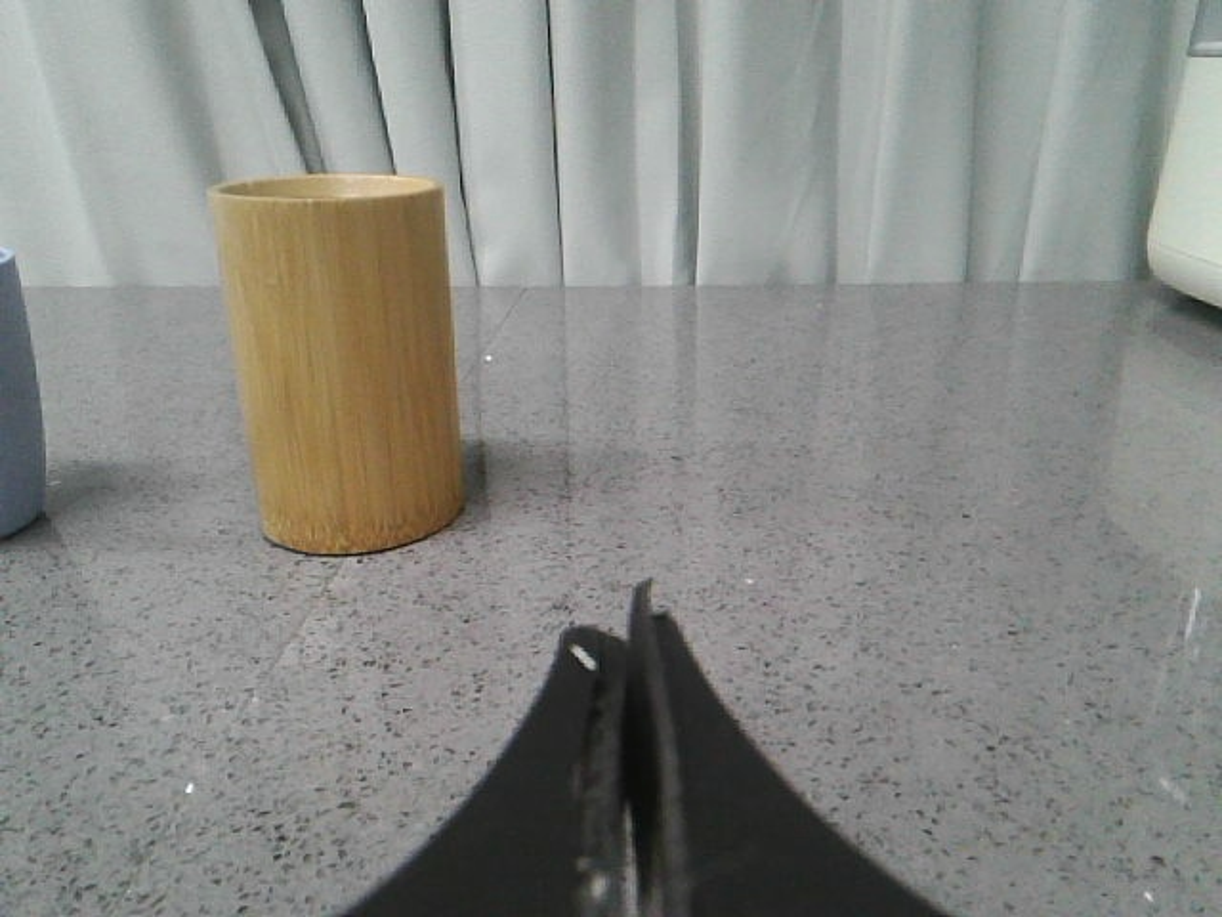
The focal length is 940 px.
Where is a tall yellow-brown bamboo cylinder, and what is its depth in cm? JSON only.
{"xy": [346, 356], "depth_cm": 32.4}
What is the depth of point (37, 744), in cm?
25.9
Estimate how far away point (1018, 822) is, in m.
0.224
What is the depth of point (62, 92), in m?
0.730
